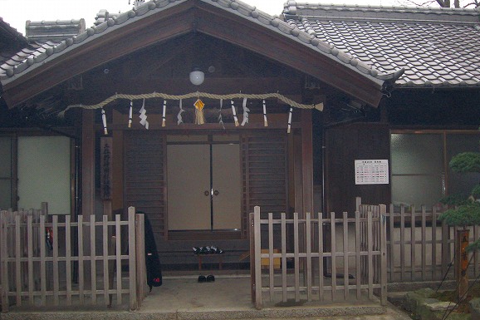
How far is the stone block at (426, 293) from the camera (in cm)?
735.2
